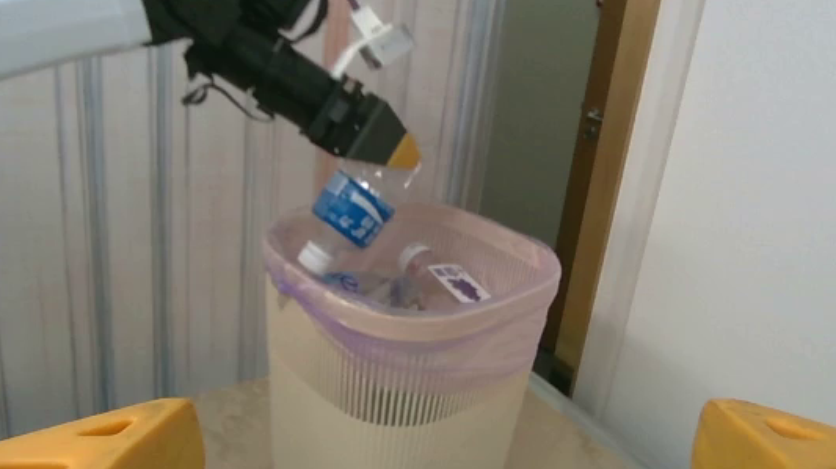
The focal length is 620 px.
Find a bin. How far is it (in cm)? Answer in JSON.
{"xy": [396, 403], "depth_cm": 48.6}
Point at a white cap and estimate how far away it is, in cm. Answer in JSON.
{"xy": [309, 256], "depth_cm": 56.8}
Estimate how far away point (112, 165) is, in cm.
73.4
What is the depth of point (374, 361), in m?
0.470
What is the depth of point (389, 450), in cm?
50.2
